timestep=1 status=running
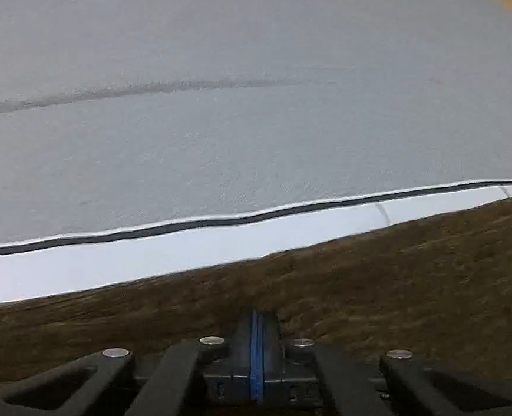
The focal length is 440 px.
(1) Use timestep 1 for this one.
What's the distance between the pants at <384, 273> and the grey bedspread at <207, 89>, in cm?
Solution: approx 19 cm
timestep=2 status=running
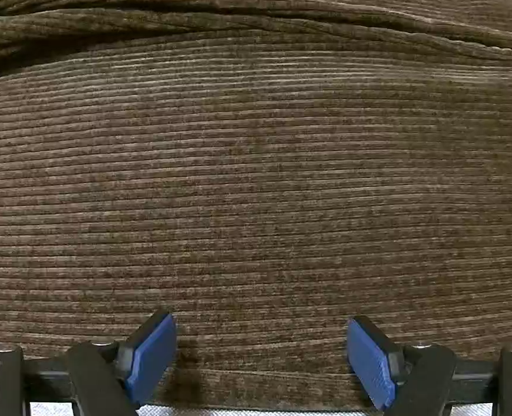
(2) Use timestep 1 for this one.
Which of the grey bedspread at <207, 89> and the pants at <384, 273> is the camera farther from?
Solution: The grey bedspread is more distant.
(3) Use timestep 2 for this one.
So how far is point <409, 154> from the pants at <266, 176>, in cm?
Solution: Best guess: 8 cm.
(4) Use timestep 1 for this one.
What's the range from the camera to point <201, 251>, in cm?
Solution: The depth is 19 cm.
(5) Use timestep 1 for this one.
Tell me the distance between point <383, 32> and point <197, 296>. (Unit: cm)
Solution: approx 39 cm
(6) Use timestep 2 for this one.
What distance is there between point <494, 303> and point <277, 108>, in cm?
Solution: Roughly 16 cm in a straight line.
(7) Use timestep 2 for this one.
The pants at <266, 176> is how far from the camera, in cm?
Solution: I'd say 23 cm.
